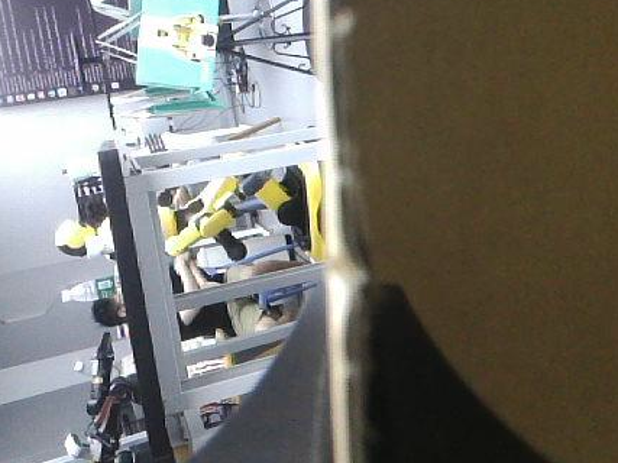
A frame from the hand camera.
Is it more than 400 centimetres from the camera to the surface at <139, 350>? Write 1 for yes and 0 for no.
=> 0
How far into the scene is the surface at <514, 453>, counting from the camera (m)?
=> Somewhere near 0.073 metres.
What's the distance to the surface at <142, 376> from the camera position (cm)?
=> 190.2 centimetres or so.
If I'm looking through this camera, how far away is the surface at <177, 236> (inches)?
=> The depth is 149.0 inches.
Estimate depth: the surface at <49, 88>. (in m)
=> Estimated at 5.928 metres.
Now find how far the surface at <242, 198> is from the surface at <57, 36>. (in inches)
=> Roughly 123.2 inches.
